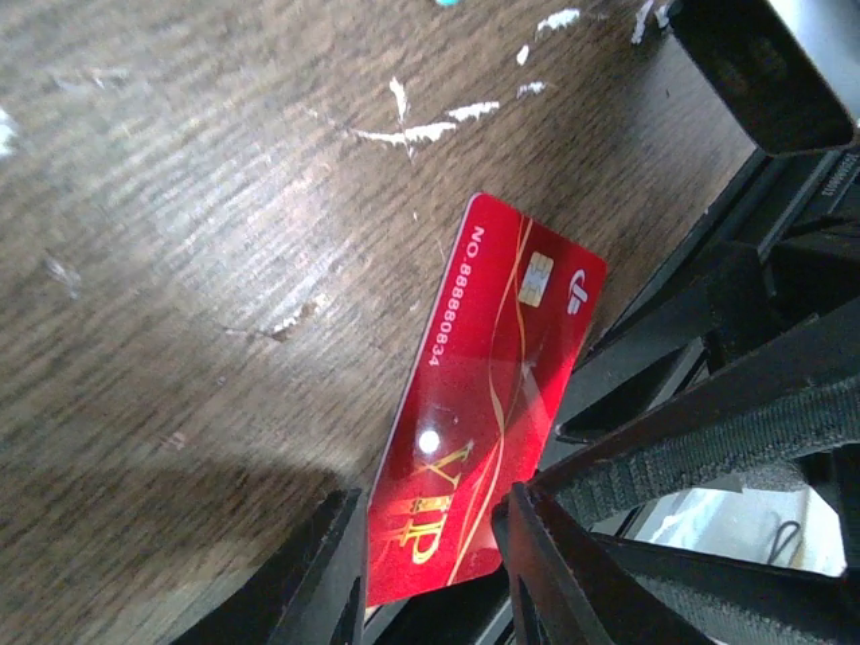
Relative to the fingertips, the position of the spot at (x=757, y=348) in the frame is higher.
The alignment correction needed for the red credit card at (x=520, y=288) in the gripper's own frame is 17 mm right and 32 mm up.
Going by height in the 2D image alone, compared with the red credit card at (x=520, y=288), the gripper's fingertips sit lower.
